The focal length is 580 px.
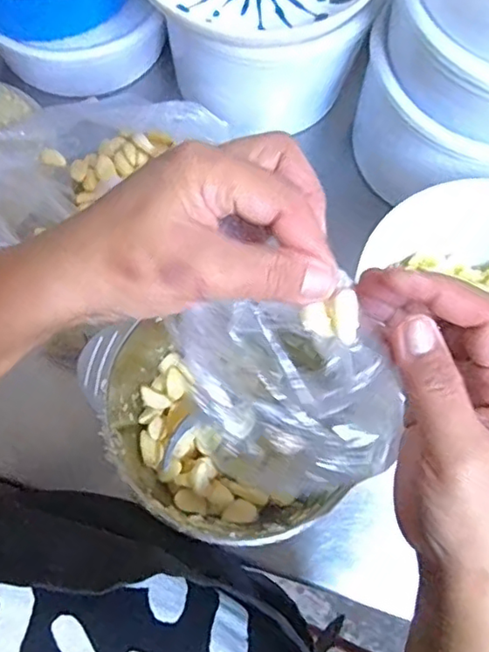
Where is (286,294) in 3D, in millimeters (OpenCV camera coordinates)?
(17, -13, 242)

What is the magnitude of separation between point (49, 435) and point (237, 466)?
19.7 centimetres

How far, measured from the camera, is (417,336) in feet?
0.802

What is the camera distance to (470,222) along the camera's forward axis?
0.545 meters

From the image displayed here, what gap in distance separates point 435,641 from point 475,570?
1.92 inches

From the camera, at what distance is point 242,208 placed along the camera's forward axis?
9.36 inches

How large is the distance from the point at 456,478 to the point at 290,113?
0.464 meters

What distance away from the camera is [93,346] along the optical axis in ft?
1.334

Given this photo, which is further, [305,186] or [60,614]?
[305,186]

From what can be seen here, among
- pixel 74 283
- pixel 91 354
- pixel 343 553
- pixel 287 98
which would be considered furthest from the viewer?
pixel 287 98

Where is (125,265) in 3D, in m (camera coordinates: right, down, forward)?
(-0.047, -0.024, 0.226)

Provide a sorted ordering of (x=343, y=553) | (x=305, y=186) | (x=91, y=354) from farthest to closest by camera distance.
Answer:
(x=343, y=553)
(x=91, y=354)
(x=305, y=186)

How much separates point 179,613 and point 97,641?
3.9cm

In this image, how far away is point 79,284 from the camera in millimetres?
232

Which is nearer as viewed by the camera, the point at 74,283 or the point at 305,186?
the point at 74,283

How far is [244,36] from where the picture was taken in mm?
487

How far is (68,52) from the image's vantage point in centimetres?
57.0

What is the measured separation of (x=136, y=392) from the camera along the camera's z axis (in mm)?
481

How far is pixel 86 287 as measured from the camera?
0.233m

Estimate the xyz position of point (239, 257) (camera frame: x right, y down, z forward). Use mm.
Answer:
(-2, -27, 228)

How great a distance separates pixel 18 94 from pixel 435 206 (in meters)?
0.430

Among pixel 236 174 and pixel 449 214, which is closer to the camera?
pixel 236 174

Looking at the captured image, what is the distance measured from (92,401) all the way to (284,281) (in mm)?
213
